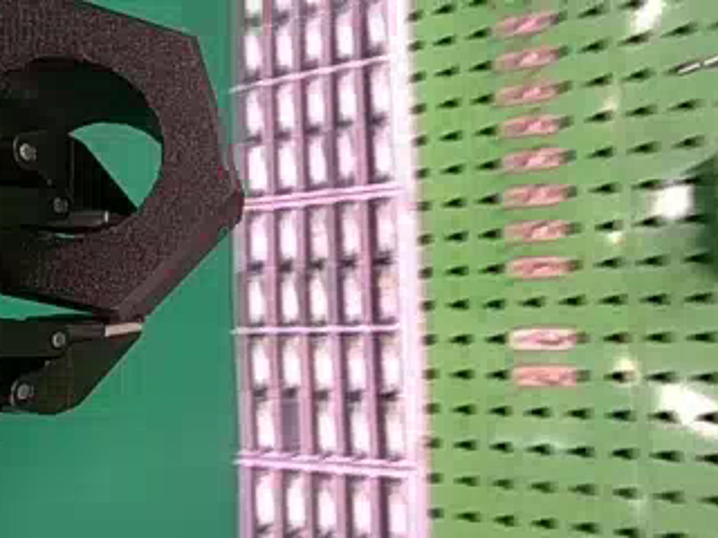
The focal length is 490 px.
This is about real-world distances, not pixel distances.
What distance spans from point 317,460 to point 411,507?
0.124 metres

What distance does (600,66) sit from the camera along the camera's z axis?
0.674 meters

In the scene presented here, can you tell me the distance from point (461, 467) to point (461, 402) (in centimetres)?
9.2

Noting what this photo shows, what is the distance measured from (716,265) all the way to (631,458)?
0.266m

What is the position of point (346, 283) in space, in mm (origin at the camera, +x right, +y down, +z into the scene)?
(-16, 18, 595)

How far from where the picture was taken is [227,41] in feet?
2.161

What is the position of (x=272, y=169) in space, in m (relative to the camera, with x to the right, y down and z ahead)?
(-0.114, -0.131, 0.634)

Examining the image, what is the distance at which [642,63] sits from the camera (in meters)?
0.660

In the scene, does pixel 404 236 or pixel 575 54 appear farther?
pixel 575 54

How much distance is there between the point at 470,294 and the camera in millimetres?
706

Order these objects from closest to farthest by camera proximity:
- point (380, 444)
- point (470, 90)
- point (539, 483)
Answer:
point (380, 444), point (539, 483), point (470, 90)

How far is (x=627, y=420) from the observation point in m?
0.640

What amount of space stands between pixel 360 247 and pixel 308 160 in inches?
5.41

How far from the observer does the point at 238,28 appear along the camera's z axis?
0.657 metres

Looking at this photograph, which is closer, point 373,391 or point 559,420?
point 373,391

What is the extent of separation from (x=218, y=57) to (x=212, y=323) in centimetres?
35.4

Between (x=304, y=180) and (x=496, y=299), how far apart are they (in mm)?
317

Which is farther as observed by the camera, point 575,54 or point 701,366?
point 575,54

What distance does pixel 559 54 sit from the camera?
0.690 meters

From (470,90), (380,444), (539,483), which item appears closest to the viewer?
(380,444)

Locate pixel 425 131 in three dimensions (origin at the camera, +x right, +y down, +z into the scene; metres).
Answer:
(0.099, -0.208, 0.738)

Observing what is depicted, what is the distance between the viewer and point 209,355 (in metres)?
0.594

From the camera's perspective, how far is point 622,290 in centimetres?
65.0
